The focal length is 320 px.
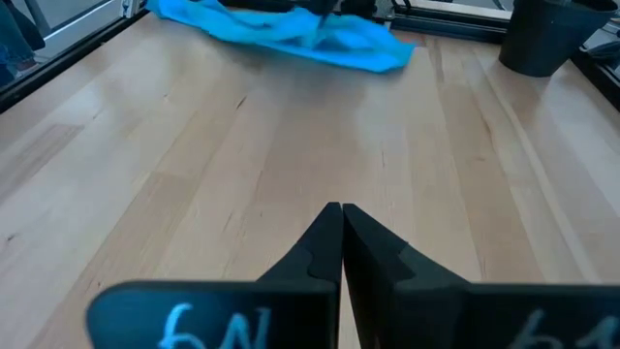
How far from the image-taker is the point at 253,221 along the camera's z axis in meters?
0.255

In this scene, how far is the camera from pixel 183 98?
370 millimetres

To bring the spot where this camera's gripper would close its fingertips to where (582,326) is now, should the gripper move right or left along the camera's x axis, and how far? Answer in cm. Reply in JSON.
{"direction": "right", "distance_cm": 2.1}

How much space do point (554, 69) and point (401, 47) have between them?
23.9 centimetres

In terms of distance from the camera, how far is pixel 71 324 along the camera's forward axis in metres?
0.190

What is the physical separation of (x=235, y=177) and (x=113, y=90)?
0.211m

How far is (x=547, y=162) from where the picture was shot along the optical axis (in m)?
0.342

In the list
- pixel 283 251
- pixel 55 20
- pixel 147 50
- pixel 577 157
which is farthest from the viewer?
pixel 55 20

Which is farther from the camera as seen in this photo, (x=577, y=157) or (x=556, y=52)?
(x=556, y=52)

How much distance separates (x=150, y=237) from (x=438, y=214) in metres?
0.236

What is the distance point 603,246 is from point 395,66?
32.3 centimetres

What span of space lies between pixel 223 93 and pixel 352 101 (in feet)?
0.522

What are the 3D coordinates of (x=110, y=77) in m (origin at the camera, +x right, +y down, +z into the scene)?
(-0.249, -0.123, 0.390)

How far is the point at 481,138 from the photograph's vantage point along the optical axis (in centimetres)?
36.4

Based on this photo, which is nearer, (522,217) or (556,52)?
(522,217)

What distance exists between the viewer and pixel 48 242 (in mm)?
227

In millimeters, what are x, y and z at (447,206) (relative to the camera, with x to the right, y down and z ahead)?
(123, 28, 284)

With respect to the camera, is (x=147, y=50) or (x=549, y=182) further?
(x=147, y=50)

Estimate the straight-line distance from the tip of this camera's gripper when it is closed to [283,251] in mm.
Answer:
139

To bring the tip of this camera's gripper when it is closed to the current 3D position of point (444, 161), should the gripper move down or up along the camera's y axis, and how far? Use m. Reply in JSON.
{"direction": "up", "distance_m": 0.033}

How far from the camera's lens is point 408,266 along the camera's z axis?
6.6 cm

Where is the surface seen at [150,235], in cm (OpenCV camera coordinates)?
(-12.2, 4.5, 23.8)

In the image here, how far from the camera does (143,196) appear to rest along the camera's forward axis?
10.40 inches

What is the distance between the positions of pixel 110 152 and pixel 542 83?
0.587 m

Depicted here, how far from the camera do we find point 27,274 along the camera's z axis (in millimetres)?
209

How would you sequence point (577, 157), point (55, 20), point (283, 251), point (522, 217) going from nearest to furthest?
point (283, 251)
point (522, 217)
point (577, 157)
point (55, 20)

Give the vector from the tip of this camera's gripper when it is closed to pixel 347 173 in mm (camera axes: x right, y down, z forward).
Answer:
(25, -21, 196)
